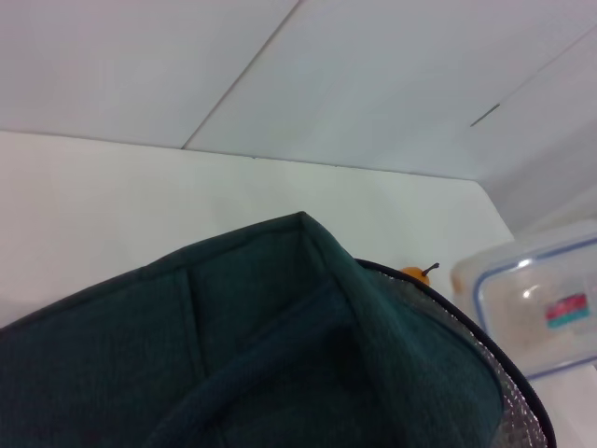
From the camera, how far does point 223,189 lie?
1.729 ft

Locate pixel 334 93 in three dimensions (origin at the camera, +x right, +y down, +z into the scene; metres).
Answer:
(0.039, -0.124, 0.530)

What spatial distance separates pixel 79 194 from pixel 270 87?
7.04 inches

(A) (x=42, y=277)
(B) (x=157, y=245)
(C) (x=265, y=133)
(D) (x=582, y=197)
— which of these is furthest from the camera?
(D) (x=582, y=197)

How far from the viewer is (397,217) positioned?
2.313 feet

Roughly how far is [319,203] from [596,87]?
43.0 centimetres

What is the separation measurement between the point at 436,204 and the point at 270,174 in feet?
1.01

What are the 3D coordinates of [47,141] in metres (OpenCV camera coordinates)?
(-0.185, -0.064, 0.431)

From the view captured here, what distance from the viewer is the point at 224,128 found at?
0.51m

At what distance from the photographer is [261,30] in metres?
0.42

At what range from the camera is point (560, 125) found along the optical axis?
0.84 meters

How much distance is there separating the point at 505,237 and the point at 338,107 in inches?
17.84

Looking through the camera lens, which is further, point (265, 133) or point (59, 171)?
point (265, 133)

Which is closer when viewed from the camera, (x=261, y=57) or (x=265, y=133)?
(x=261, y=57)

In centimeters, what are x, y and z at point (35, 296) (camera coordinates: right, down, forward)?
(-16.1, 4.4, 36.1)

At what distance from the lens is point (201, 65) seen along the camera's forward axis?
1.398 feet

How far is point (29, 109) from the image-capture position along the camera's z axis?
40.3cm

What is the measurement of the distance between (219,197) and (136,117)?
0.10m

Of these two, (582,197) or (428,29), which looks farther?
(582,197)

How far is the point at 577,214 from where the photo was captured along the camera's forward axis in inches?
57.07

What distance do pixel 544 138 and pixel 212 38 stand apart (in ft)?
2.06

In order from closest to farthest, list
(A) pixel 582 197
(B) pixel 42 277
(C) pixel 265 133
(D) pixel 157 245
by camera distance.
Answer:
(B) pixel 42 277
(D) pixel 157 245
(C) pixel 265 133
(A) pixel 582 197

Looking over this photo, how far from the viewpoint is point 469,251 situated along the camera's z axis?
779 millimetres
